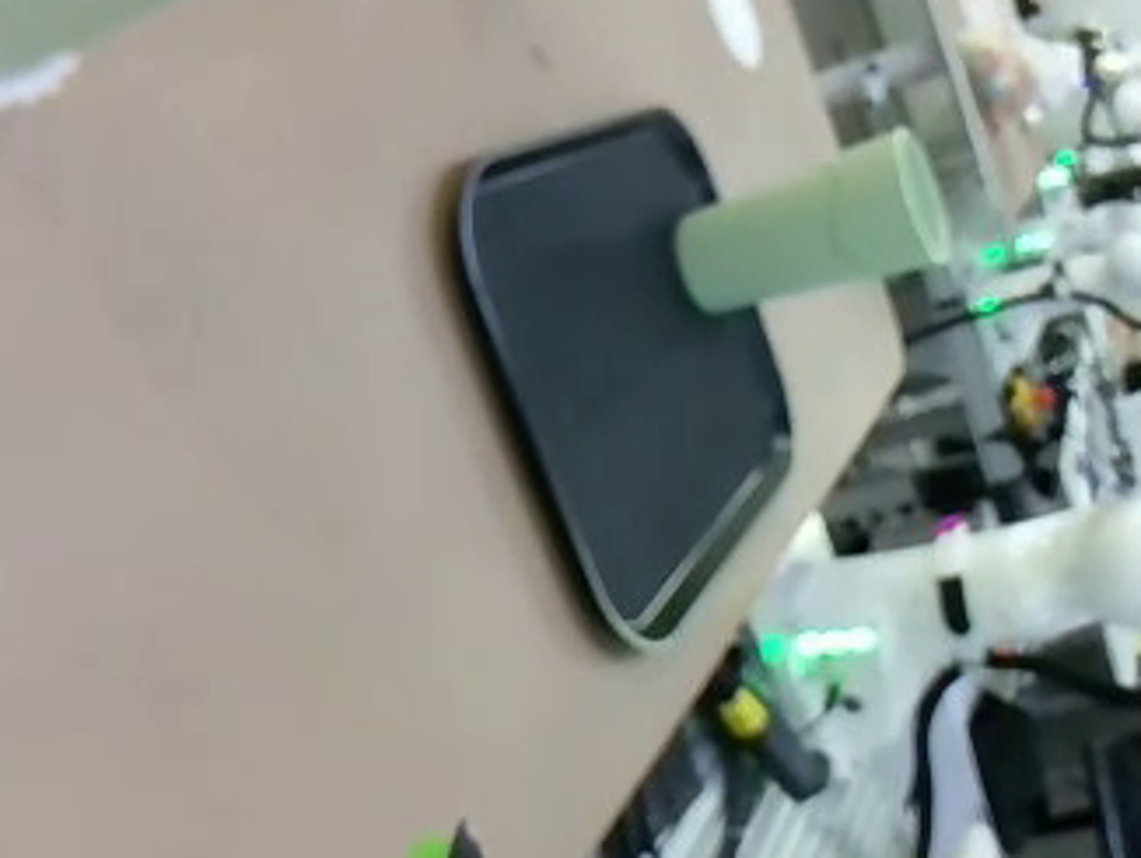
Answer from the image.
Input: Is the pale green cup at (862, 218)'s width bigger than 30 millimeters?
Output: Yes.
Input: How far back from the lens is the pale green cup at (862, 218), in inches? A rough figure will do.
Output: Approximately 30 inches.
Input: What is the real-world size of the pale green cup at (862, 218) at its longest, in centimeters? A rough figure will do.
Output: Approximately 17 centimeters.
